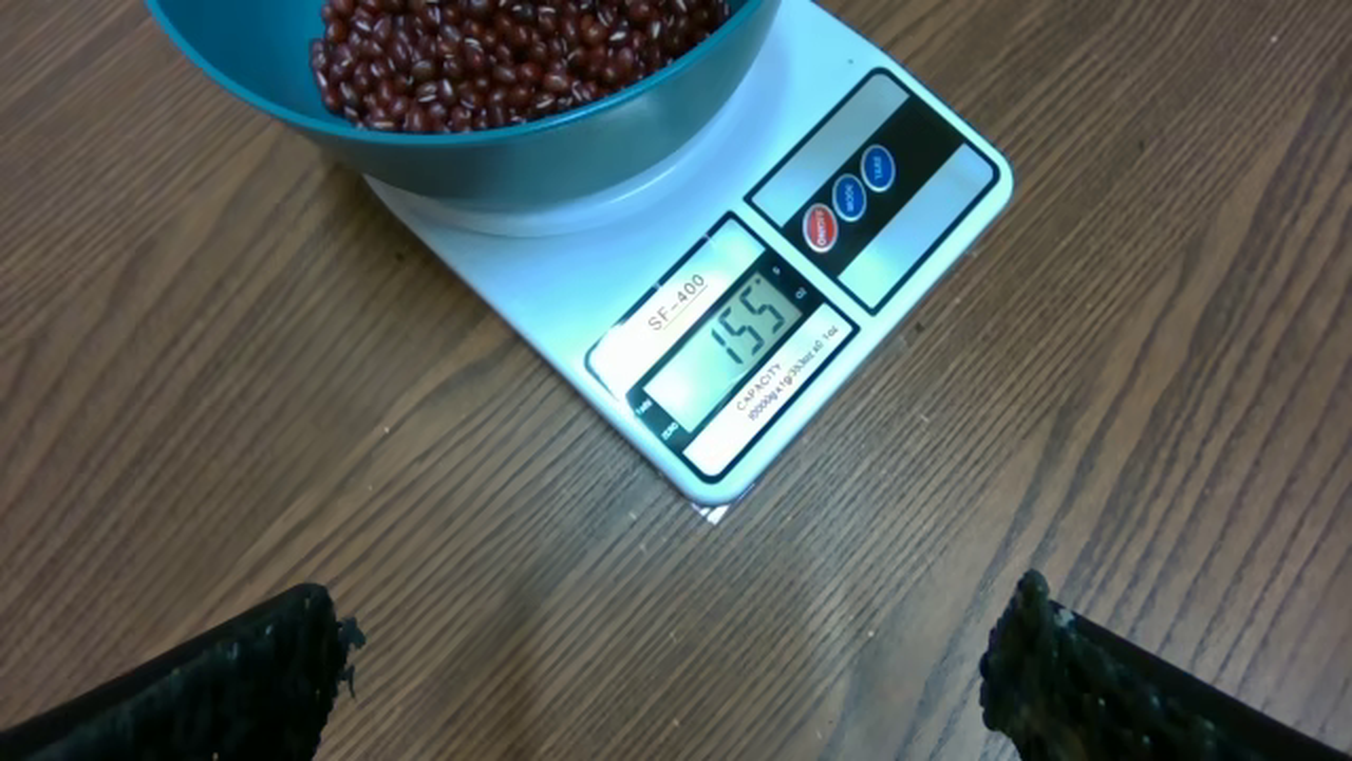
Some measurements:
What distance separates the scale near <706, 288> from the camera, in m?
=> 0.214 metres.
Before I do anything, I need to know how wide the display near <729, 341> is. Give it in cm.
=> Somewhere near 2.1 centimetres.
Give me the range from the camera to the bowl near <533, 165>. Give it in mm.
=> Roughly 156 millimetres from the viewpoint.
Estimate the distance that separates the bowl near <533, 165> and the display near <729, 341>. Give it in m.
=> 0.083 metres or so.
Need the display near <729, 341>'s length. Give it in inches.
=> That's around 2.0 inches.
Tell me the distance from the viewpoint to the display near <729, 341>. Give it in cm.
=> The depth is 21.2 centimetres.
